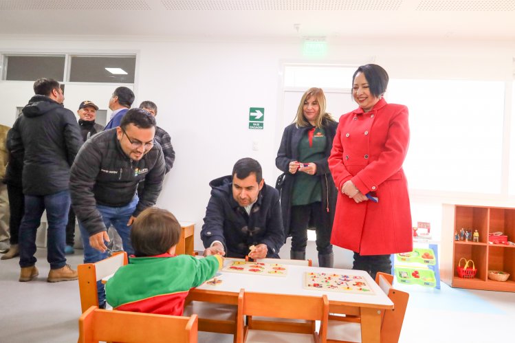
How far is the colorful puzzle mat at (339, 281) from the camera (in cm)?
133.1
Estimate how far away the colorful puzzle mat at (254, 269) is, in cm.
151.7
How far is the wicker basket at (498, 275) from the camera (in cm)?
336.0
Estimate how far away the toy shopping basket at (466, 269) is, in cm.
339.3
